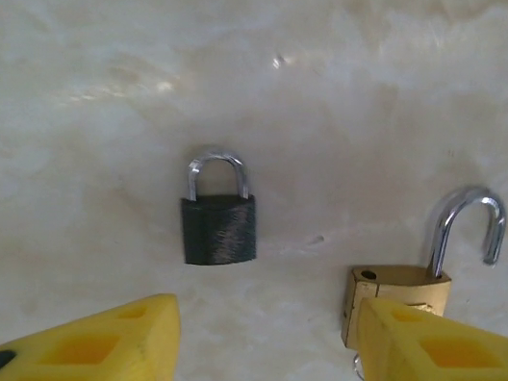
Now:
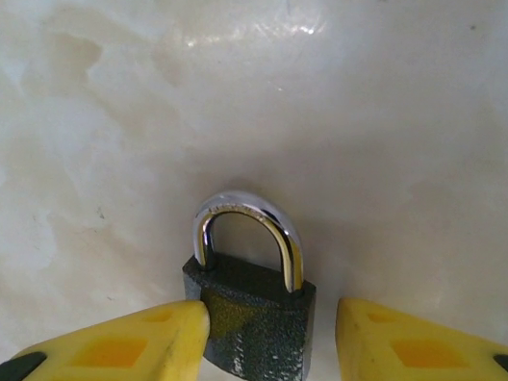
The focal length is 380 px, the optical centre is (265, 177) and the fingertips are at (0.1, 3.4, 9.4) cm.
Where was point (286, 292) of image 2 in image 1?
[244, 198]
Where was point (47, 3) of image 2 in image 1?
[110, 52]
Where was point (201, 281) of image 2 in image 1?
[195, 205]
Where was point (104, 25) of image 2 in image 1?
[143, 64]
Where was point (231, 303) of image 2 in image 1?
[215, 211]
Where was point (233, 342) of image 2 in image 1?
[216, 239]
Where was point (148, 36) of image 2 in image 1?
[170, 71]
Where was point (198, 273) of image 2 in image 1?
[192, 202]
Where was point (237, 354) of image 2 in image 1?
[219, 246]
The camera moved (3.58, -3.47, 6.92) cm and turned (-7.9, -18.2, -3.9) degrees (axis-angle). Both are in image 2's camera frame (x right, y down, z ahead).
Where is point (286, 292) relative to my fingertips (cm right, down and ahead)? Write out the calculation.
Match in image 1: (244, 198)
Lens distortion: small
With the camera's turn undone = (244, 198) rotated by (7.9, 18.2, 3.9) degrees = (368, 148)
Shift in y = 148 - 292 = -144 px
Pixels from centre = 148 - 177 = -29 px
Depth = (focal length * move down - pixels from centre * move ahead) / shift = (380 * (-3.47) - (-29) * 6.92) / (-144) = (-1318.6 - (-200.68)) / (-144) = -1117.92 / (-144) = 7.8 cm
Right of the camera = (x - centre x) * depth / focal length = (286 - 265) * 7.8 / 380 = 0.4 cm
Down from the camera = (y - centre y) * depth / focal length = (292 - 177) * 7.8 / 380 = 2.4 cm
Offset = (right, down, depth) - fingertips = (0.4, 2.4, 7.8) - (0.1, 3.4, 9.4) = (0.3, -1.0, -1.6) cm
If I closed now, would that point be between the fingertips? maybe
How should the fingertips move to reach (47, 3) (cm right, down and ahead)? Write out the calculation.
Match in image 1: (110, 52)
Lens distortion: small
With the camera's turn undone = (110, 52) rotated by (7.9, 18.2, 3.9) degrees = (244, -4)
Shift in x = 244 - 47 = 197 px
Pixels from centre = 244 - 265 = -21 px
Depth = (focal length * move right - pixels from centre * move ahead) / shift = (380 * 3.58 - (-21) * 6.92) / 197 = (1360.4 - (-145.32)) / 197 = 1505.72 / 197 = 7.6 cm
Right of the camera = (x - centre x) * depth / focal length = (47 - 265) * 7.6 / 380 = -4.4 cm
Down from the camera = (y - centre y) * depth / focal length = (3 - 177) * 7.6 / 380 = -3.5 cm
Offset = (right, down, depth) - fingertips = (-4.4, -3.5, 7.6) - (0.1, 3.4, 9.4) = (-4.5, -6.9, -1.8) cm
If I closed now, would that point be between the fingertips? no
